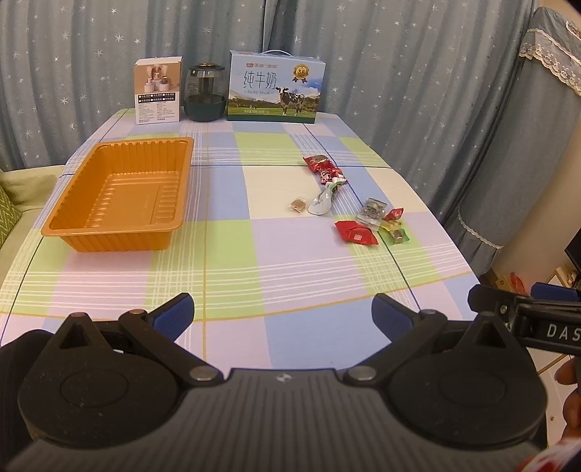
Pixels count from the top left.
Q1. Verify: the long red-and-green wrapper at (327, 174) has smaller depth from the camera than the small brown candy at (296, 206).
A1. No

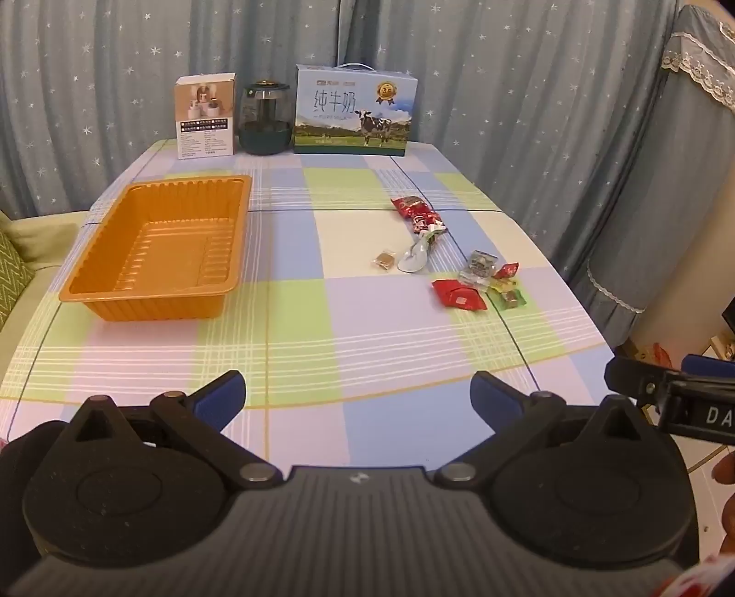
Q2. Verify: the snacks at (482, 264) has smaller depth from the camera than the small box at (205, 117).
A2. Yes

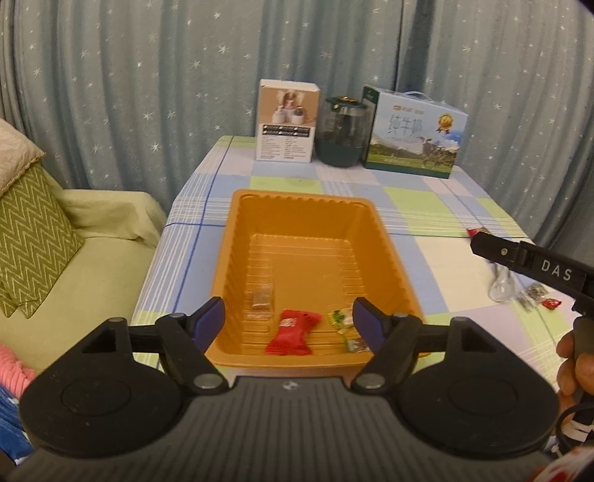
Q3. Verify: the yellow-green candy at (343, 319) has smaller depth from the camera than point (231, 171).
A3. Yes

